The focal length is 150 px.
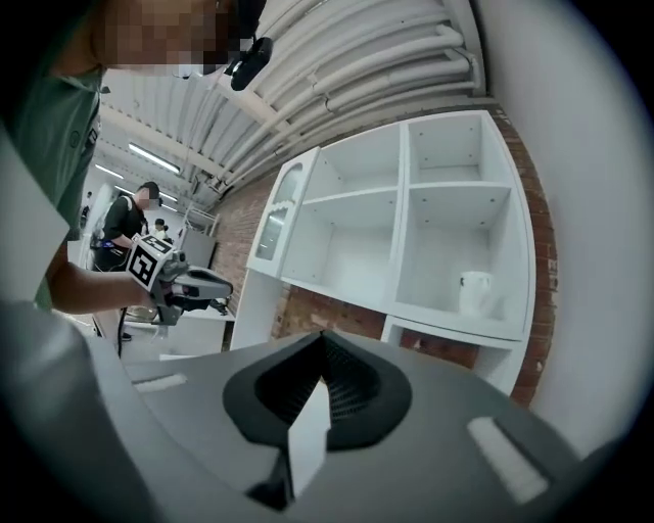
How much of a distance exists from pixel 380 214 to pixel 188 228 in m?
2.925

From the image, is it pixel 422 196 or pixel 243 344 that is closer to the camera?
pixel 422 196

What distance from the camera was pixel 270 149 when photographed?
157.5 centimetres

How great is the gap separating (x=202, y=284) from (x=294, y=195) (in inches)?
21.59

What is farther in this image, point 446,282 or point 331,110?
point 331,110

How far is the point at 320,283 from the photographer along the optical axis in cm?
77.5

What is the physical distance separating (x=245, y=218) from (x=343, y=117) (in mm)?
1640

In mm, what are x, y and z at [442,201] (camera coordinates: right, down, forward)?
(339, -153, 363)

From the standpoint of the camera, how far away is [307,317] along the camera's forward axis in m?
0.862

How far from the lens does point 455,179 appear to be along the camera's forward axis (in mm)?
499

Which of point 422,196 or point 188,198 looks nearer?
point 422,196

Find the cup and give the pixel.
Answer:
(475,290)

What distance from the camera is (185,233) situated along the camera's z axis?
2.065 meters

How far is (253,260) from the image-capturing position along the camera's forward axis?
74.1cm

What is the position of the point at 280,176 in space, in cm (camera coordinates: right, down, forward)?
(-25.3, -47.4, 84.9)

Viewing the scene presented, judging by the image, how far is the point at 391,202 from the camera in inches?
18.24

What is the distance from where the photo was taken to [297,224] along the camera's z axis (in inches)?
25.19

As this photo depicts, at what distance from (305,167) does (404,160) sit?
470mm
